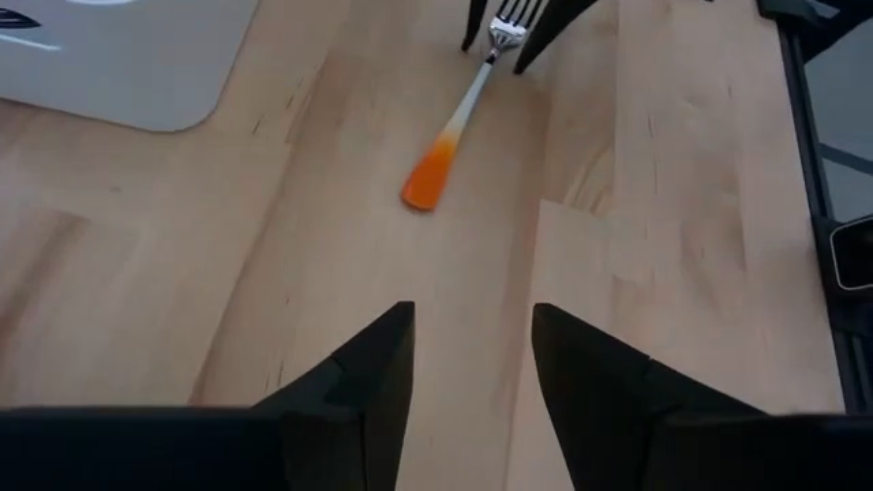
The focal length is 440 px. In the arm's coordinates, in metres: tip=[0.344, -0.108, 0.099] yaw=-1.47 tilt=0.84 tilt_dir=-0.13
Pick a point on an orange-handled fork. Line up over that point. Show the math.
Orange-handled fork: pixel (510, 25)
Spot straight below the gripper: (405, 390)
Offset right in the picture ~ 0.059 m
Offset up in the picture ~ 0.234 m
Picture right, in the arm's axes = (cos(yaw), sin(yaw)) = (cos(-1.47), sin(-1.47)) = (0.101, -0.995)
Picture up, in the arm's axes = (-sin(yaw), cos(yaw)) = (0.995, 0.101)
Move = offset right * picture right + offset up * picture up = 0.059 * (0.101, -0.995) + 0.234 * (0.995, 0.101) = (0.239, -0.035) m
Target = tip + move = (0.344, -0.108) + (0.239, -0.035) = (0.583, -0.143) m
Distance to move = sqrt(0.239**2 + (-0.035)**2) = 0.242 m
Already lined up (within 0.02 m)? 0.242 >= 0.02, so no
